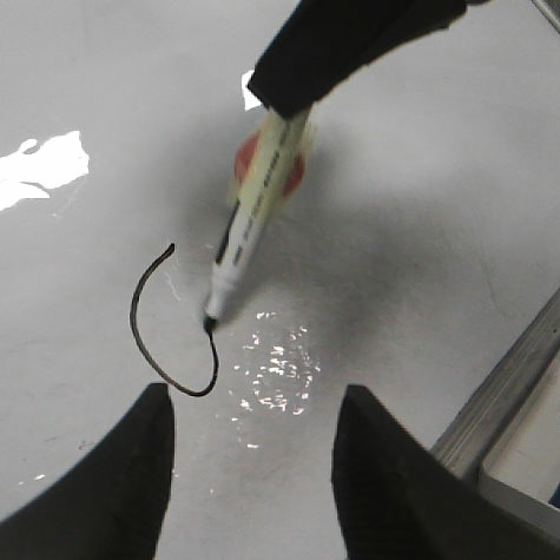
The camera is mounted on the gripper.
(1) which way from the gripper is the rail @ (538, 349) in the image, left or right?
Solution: right
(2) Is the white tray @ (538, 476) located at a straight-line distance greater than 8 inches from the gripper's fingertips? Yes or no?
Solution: yes
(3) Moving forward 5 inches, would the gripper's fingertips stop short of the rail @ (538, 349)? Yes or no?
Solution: yes
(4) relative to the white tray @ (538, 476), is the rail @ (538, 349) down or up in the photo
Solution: up
